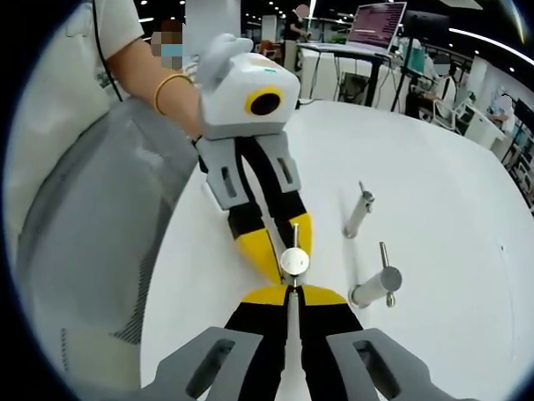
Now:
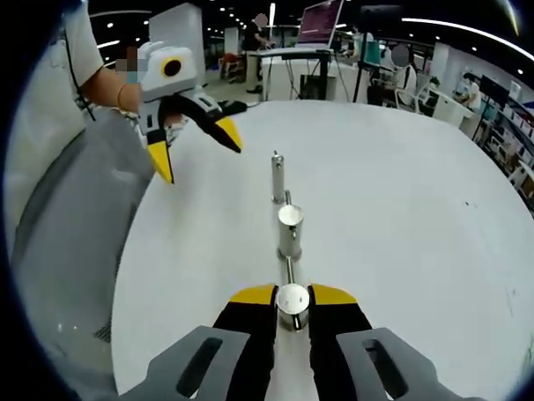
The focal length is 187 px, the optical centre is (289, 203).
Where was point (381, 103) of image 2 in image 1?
[417, 112]
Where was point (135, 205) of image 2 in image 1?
[169, 205]
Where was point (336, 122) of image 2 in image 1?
[394, 138]
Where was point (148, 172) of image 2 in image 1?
[187, 168]
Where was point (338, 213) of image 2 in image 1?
[404, 253]
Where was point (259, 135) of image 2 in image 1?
[318, 142]
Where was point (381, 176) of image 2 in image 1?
[439, 212]
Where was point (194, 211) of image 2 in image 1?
hidden
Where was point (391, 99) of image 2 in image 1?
[428, 108]
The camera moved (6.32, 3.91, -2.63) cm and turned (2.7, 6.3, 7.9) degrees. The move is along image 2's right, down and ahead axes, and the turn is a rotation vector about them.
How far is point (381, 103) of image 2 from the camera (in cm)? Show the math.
Match in image 1: (417, 112)
Lens distortion: too large to triangulate
Depth by eye: about 190.1 cm
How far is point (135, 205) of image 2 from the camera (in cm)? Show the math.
Match in image 1: (169, 205)
Lens distortion: too large to triangulate
Depth by eye: about 24.3 cm
